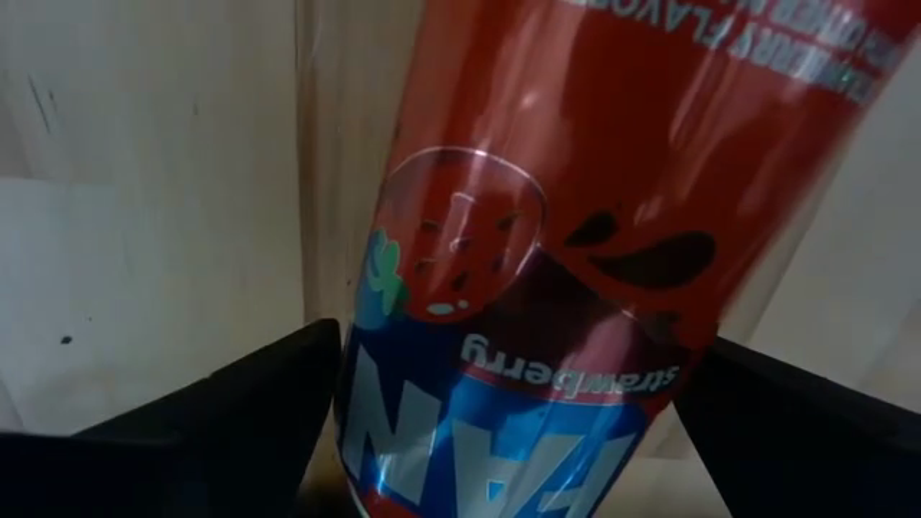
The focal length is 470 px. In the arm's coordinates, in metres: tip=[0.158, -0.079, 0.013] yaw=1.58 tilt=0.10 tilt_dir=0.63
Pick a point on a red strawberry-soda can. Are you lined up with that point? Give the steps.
Red strawberry-soda can: pixel (622, 130)
Where the gripper would land: (506, 344)
Gap right in the picture ≈ 0.008 m
Gap up in the picture ≈ 0.054 m
Picture right, in the arm's axes = (cos(yaw), sin(yaw)) = (cos(1.58), sin(1.58)) = (-0.009, 1.000)
Picture up, in the arm's axes = (-sin(yaw), cos(yaw)) = (-1.000, -0.009)
Move = gap right · picture right + gap up · picture up = 0.008 · (-0.009, 1.000) + 0.054 · (-1.000, -0.009) = (-0.054, 0.008) m
Target = tip + move = (0.158, -0.079) + (-0.054, 0.008) = (0.104, -0.071) m
Length of the move = √((-0.054)² + 0.008²) = 0.055 m
Lined up (within 0.02 m)? 0.055 ≥ 0.02, so no
